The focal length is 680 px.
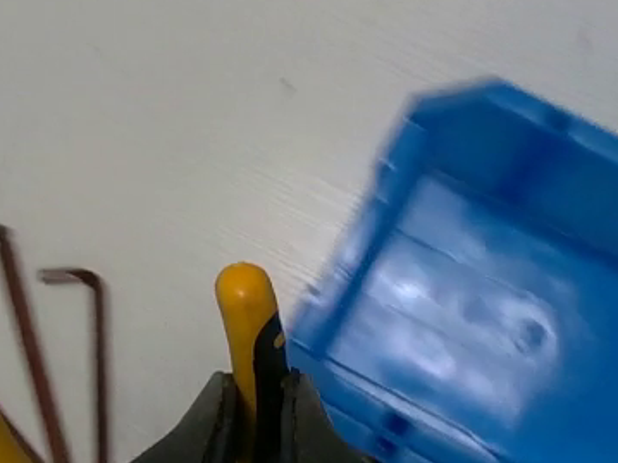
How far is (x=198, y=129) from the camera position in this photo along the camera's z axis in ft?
1.412

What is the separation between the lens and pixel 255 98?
0.430 meters

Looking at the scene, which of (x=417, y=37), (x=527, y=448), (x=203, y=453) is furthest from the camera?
(x=417, y=37)

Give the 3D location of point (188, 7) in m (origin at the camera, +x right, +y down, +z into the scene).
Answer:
(-0.078, -0.142, 0.450)

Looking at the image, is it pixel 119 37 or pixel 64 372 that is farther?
pixel 119 37

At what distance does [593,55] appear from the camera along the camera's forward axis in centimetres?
41.0

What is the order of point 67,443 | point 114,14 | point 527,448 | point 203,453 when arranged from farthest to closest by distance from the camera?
point 114,14, point 67,443, point 527,448, point 203,453

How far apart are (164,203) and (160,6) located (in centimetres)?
13.1

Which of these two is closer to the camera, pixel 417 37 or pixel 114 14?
pixel 417 37

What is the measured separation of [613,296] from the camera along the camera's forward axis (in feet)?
1.238

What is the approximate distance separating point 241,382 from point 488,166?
258 millimetres

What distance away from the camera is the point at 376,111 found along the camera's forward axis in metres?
0.419

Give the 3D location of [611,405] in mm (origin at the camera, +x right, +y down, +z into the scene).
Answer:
(167, 96, 365)

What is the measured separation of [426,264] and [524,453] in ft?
0.392

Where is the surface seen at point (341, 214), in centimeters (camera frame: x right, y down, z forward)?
(1.9, -0.9, 40.7)

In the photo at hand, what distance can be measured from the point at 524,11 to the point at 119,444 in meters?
0.356

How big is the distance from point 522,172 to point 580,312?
95 mm

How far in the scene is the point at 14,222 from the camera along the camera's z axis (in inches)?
17.04

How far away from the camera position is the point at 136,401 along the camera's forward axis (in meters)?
0.398

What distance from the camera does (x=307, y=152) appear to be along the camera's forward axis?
41.9 centimetres

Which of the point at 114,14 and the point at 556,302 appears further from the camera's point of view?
the point at 114,14

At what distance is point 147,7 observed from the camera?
0.454m

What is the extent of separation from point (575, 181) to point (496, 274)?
0.284 feet
